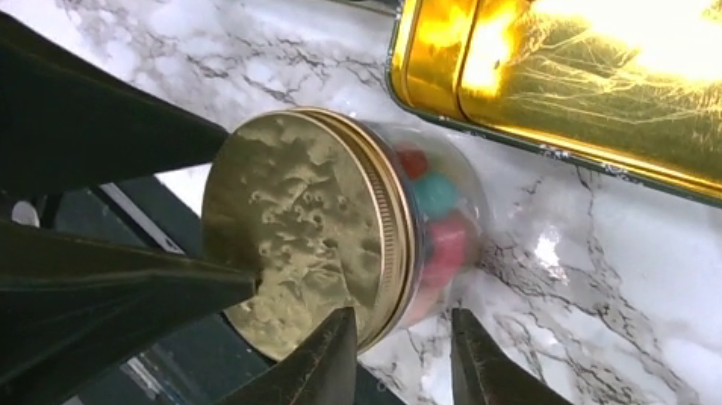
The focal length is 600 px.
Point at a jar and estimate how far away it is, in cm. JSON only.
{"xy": [353, 213], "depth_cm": 17.3}
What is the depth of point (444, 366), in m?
0.242
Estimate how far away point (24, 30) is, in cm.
17.1
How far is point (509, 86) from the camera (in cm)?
21.1
